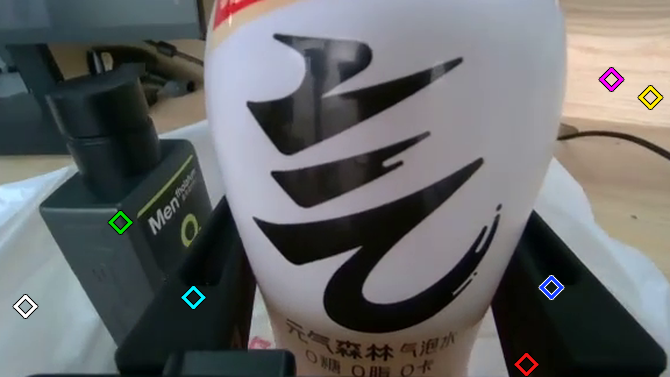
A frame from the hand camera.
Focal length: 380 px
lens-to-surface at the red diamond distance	8.1 centimeters.
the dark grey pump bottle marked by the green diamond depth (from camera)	13.3 centimeters.
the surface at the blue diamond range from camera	8.1 centimeters.
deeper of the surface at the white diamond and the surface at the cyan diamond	The surface at the white diamond.
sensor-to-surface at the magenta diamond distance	33.3 centimeters.
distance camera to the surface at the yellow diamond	32.9 centimeters.
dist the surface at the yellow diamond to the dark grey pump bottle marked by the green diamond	41.2 centimeters.
